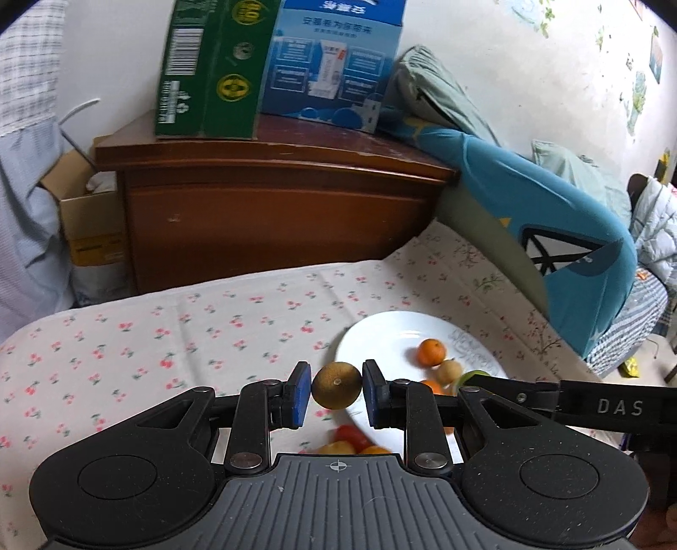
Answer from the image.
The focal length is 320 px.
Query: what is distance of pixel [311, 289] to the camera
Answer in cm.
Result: approximately 39.6 cm
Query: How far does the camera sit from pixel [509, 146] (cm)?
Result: approximately 90.7 cm
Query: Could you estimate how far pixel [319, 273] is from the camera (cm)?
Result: approximately 42.2 cm
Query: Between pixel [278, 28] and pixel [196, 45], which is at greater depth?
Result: pixel [278, 28]
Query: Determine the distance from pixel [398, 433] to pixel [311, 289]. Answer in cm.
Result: approximately 21.0 cm
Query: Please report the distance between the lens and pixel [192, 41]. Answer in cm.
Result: approximately 21.3 cm
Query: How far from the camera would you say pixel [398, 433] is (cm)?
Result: approximately 25.1 cm
